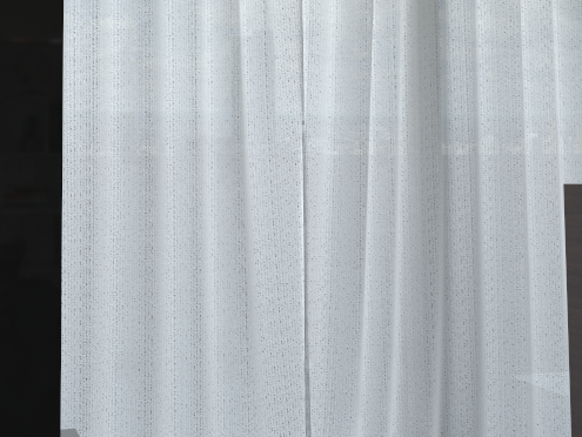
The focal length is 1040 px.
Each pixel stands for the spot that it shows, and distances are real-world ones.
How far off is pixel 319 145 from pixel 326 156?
55 millimetres

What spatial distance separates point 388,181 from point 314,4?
1.79ft

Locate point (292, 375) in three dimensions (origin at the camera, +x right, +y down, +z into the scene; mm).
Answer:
(3, 424, 2908)

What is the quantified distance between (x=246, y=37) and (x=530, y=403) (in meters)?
1.35

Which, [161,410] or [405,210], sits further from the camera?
[405,210]

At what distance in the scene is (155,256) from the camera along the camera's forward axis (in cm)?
274

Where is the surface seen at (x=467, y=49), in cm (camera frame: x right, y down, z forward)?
(52, -50, 303)

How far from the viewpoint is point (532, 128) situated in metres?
3.16

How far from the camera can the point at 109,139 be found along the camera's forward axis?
9.05 ft

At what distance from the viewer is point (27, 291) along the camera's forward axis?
1.38 metres

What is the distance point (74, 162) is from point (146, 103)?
0.24 metres

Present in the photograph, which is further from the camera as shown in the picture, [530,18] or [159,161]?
[530,18]

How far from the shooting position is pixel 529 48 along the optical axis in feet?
10.3

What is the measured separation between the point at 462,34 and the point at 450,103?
0.21m

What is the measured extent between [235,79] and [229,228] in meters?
0.40

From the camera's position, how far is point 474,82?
3.05 metres

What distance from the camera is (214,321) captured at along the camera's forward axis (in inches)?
113

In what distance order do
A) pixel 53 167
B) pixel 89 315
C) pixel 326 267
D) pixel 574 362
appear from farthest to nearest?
pixel 326 267
pixel 89 315
pixel 574 362
pixel 53 167

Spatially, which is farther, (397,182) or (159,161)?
(397,182)

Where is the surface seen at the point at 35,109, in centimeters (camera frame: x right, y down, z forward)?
(-34, -14, 137)

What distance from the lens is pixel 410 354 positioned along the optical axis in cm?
303

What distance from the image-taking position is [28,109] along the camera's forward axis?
137cm

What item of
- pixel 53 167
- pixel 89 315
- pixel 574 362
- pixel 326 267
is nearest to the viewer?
pixel 53 167
